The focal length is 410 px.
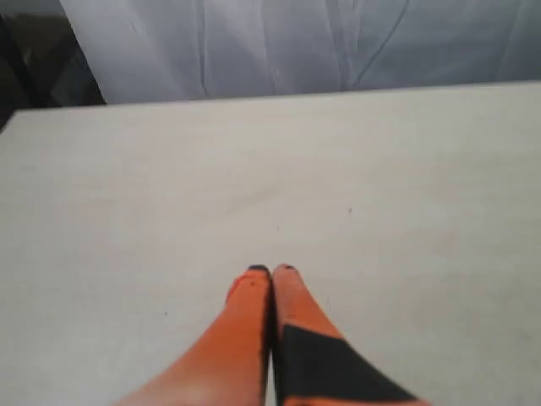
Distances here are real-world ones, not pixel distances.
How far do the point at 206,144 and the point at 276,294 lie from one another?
0.489 meters

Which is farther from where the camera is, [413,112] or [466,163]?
[413,112]

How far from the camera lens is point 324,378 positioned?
0.218 ft

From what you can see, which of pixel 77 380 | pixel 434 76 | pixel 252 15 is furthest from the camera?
pixel 434 76

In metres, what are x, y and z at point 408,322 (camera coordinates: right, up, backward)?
(0.125, -0.124, -0.375)

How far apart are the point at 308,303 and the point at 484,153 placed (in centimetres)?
50.0

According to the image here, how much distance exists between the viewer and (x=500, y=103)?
1.927 feet

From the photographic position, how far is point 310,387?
2.49 inches

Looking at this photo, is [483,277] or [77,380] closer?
[77,380]

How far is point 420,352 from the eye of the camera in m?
0.357

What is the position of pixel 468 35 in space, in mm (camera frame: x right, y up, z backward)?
(328, 243, -691)

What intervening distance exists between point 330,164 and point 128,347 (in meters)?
0.305

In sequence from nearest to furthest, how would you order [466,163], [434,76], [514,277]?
[514,277]
[466,163]
[434,76]

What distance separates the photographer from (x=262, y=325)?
0.085 metres

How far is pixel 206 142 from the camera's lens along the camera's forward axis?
575mm

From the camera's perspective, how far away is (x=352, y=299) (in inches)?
15.55

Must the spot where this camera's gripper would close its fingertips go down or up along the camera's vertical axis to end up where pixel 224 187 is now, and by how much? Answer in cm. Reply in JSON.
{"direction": "up", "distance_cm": 2.8}

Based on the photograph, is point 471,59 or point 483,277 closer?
point 483,277

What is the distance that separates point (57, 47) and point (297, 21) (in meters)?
0.456

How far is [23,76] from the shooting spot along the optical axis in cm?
72.9

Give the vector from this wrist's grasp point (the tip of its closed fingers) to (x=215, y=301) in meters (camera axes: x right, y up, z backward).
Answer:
(-0.053, -0.082, -0.285)

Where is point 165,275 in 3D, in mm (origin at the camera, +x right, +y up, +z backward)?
(-107, -94, -430)

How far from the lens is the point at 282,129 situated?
58.2 centimetres

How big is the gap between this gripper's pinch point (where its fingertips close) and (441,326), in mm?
307

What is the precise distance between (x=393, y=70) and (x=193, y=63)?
0.352m

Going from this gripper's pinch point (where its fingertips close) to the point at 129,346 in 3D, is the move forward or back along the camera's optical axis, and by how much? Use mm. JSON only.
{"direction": "forward", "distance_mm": 261}

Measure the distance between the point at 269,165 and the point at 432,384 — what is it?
29.9 centimetres
